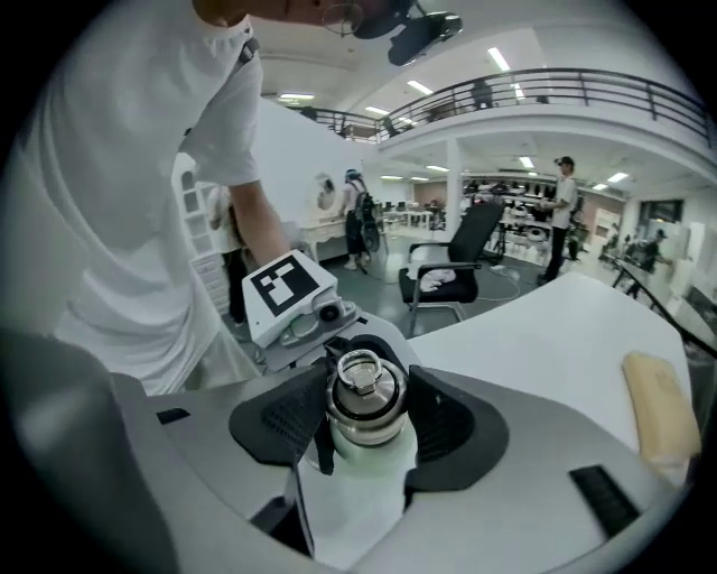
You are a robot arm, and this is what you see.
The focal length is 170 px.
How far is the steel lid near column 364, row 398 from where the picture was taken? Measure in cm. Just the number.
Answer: 7.8
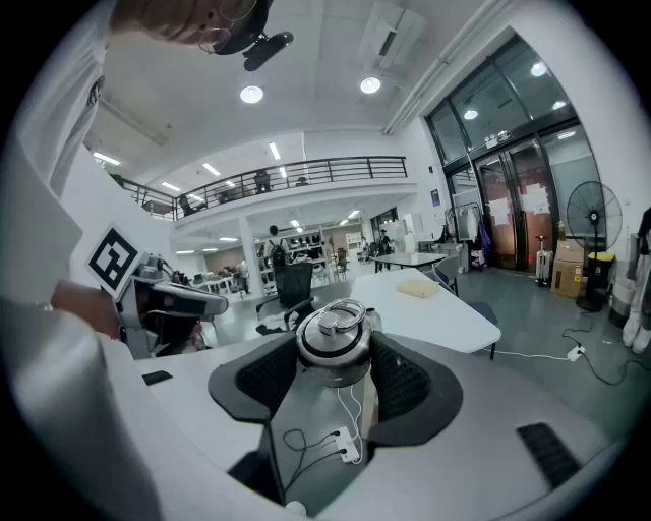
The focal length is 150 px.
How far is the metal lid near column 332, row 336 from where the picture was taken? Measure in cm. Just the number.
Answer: 9.7
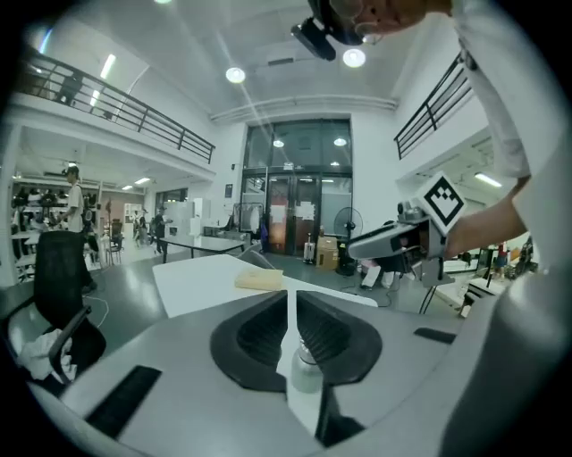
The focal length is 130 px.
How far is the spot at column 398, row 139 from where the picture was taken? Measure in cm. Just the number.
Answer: 259.5
